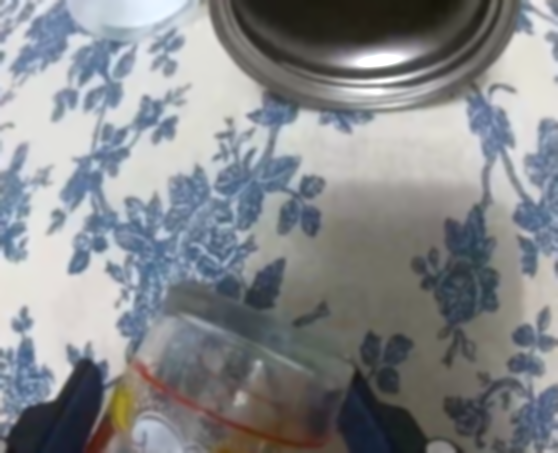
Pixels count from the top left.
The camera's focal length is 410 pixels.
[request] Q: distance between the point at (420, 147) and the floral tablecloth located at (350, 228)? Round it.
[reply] About 4cm.
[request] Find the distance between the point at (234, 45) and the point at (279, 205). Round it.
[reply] About 6cm.
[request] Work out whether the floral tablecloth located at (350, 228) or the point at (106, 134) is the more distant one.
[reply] The point at (106, 134).
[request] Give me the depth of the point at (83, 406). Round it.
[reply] About 9cm.
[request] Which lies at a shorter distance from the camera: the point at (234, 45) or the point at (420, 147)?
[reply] The point at (234, 45).
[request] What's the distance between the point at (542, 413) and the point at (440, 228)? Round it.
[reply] About 7cm.
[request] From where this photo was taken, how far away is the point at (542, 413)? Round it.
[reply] About 11cm.
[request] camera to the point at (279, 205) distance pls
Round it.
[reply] About 14cm.
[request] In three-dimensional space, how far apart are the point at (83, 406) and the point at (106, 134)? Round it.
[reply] About 12cm.
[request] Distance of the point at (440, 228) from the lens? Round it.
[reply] About 13cm.
